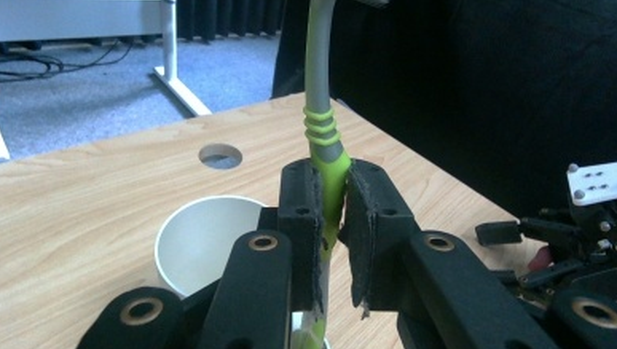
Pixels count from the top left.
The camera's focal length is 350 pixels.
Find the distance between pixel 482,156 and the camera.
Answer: ~115.9 cm
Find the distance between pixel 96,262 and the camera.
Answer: ~26.0 cm
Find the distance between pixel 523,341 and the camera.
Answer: ~4.9 cm
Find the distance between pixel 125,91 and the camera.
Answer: ~153.6 cm
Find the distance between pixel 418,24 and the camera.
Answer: ~117.9 cm
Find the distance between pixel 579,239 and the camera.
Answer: ~29.8 cm
